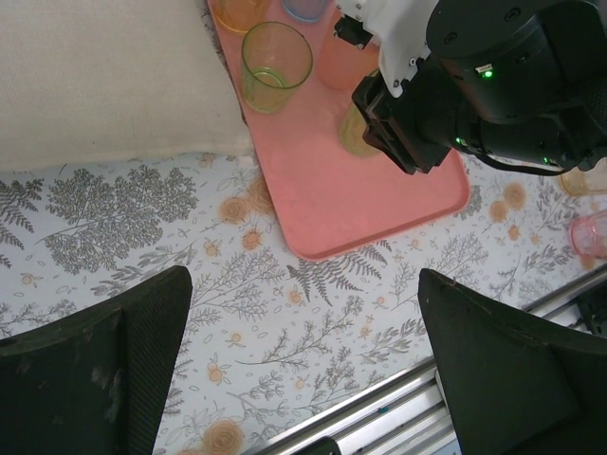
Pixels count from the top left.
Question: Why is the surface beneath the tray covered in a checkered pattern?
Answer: The surface isn't checkered; it has a pattern of flowers and leafy sprigs on a pale background.

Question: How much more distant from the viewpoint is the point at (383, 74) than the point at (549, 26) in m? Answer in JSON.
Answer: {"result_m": 0.105}

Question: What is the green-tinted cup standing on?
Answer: A pink tray

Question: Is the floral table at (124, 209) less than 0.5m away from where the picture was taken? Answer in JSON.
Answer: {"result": true}

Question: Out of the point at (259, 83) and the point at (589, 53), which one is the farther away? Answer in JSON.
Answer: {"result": "point at (259, 83)"}

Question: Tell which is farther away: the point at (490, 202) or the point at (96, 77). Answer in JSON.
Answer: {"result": "point at (490, 202)"}

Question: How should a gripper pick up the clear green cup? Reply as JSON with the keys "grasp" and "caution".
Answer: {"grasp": "close the jaws gently around the sides of the cup", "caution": "avoid bumping the other cups nearby"}

